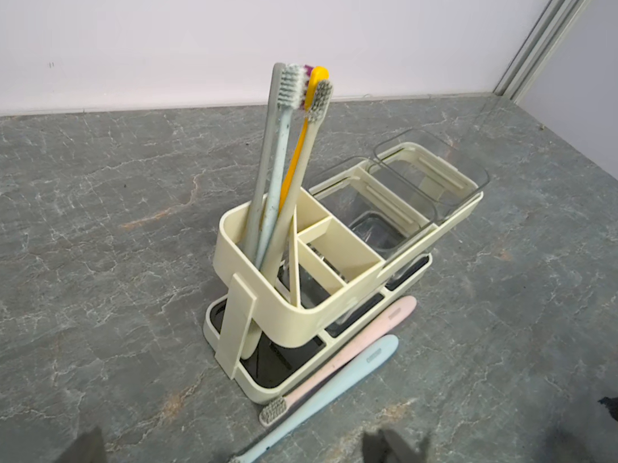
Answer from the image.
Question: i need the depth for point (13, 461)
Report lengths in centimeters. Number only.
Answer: 19.9

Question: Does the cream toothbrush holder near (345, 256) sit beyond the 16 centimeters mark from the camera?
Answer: yep

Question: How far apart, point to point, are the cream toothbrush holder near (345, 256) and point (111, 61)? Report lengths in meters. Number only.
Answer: 0.394

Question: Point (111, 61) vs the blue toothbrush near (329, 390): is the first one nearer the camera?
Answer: nope

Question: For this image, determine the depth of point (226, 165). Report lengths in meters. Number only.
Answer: 0.440

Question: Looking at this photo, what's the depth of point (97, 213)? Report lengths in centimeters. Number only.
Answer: 33.8

